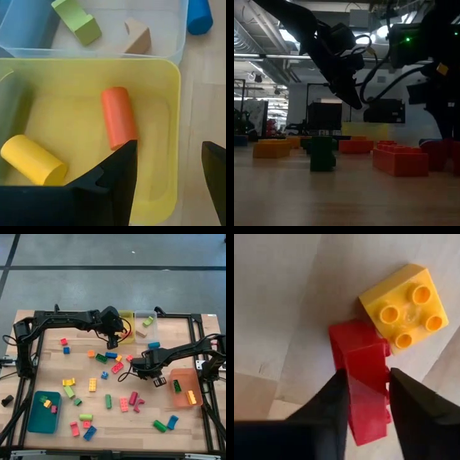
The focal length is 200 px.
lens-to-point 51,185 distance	210 millimetres.
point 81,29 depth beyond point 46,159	42 millimetres.
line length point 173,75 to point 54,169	142 millimetres.
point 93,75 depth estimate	207 millimetres.
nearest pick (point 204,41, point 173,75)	Point 173,75.
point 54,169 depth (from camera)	205 millimetres.
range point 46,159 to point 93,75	95 millimetres.
